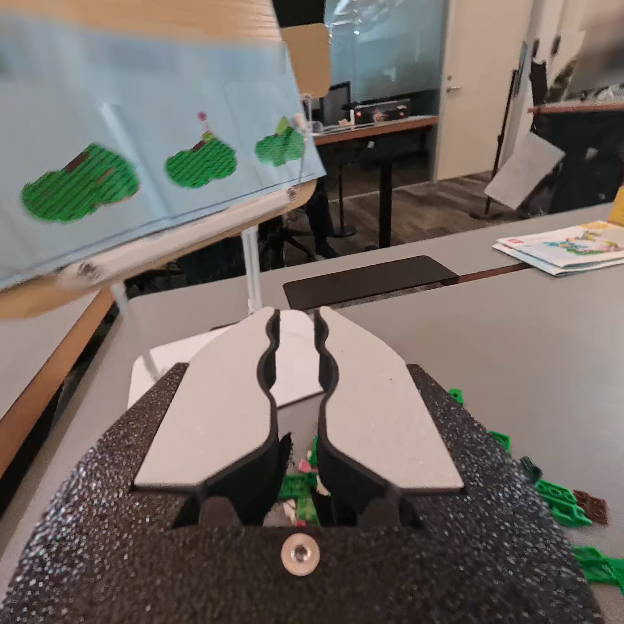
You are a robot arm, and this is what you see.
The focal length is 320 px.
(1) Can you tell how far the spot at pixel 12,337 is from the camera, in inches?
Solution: 14.8 inches
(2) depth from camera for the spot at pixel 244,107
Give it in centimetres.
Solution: 29.5 centimetres
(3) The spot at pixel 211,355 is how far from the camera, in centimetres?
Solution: 9.6 centimetres
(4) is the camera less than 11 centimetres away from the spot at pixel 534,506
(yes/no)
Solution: yes
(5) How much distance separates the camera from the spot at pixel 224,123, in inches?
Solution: 11.0 inches
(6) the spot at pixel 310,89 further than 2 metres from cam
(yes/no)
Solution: no
